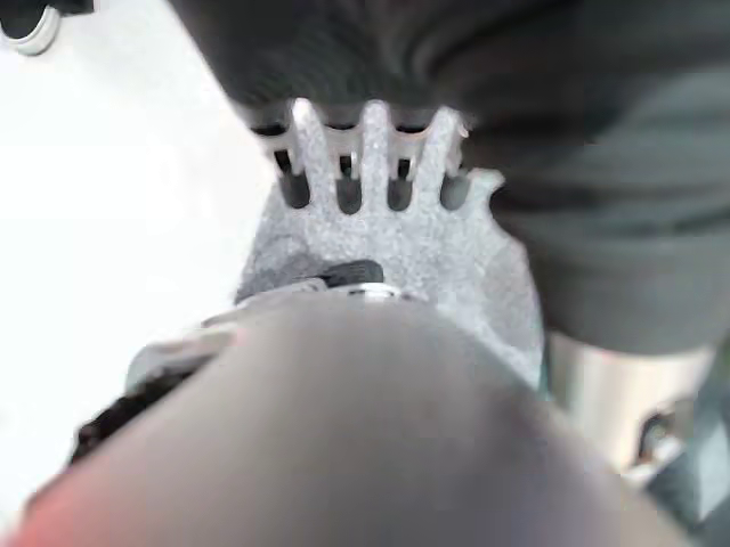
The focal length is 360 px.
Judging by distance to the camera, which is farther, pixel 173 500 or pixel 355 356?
pixel 355 356

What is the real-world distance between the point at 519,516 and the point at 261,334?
0.405 ft

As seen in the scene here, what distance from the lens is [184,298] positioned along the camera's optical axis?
613 mm

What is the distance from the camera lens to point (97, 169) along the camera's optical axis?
22.65 inches

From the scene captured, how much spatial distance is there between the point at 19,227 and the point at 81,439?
644 mm

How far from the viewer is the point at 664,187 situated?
0.047 meters

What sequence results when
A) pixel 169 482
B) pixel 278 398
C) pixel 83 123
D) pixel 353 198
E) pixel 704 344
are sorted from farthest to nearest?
pixel 83 123
pixel 353 198
pixel 278 398
pixel 169 482
pixel 704 344

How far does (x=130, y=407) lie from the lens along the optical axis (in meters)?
0.139

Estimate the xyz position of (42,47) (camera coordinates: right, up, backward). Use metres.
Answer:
(-0.507, 0.377, -0.530)

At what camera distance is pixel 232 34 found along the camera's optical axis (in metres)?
0.059

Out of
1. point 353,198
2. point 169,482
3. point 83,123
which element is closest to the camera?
point 169,482

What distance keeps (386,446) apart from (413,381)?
3.1cm

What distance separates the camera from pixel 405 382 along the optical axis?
129 millimetres

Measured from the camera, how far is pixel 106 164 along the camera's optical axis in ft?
1.894

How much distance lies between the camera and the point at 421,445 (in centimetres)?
10.4

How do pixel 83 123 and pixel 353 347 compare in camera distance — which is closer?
pixel 353 347

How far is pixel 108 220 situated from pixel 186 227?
119 millimetres

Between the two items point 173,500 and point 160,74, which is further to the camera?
point 160,74

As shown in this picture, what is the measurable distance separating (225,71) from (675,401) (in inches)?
5.15

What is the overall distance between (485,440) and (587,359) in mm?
40

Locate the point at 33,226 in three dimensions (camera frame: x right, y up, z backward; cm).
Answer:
(-54.3, 10.6, -56.3)

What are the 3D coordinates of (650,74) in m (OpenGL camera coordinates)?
(0.030, 0.024, -0.038)

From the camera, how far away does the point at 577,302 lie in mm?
70
